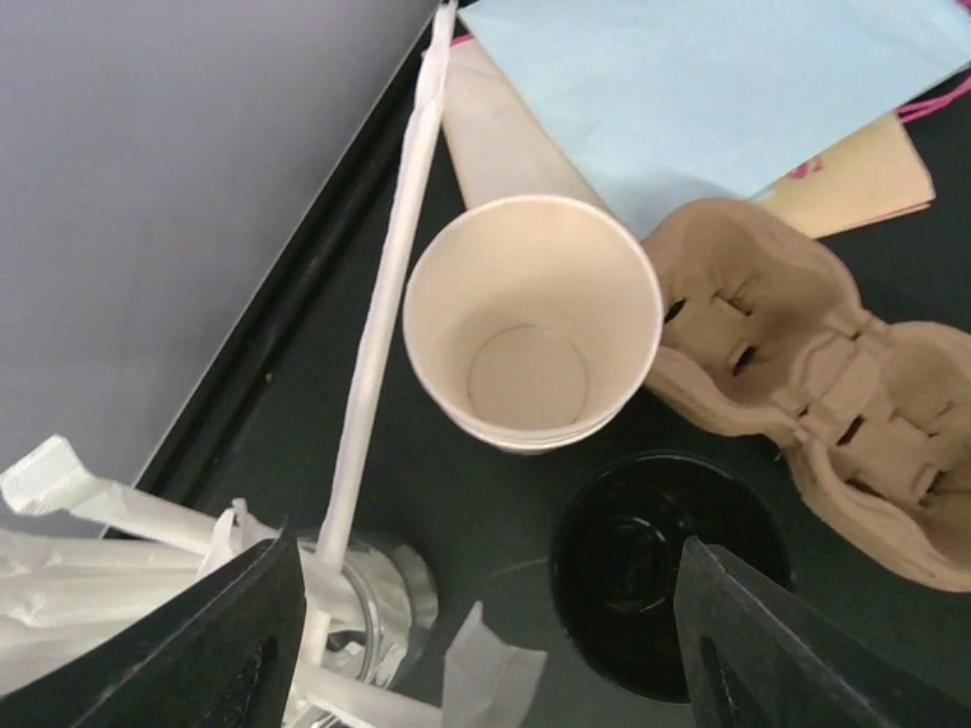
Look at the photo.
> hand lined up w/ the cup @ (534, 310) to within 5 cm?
Yes
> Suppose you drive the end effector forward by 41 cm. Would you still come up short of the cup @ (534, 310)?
No
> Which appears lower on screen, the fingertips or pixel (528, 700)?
Pixel (528, 700)
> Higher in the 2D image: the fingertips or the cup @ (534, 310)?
The cup @ (534, 310)
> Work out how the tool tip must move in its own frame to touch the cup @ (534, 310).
Right 1.9 cm, down 2.8 cm and forward 20.1 cm
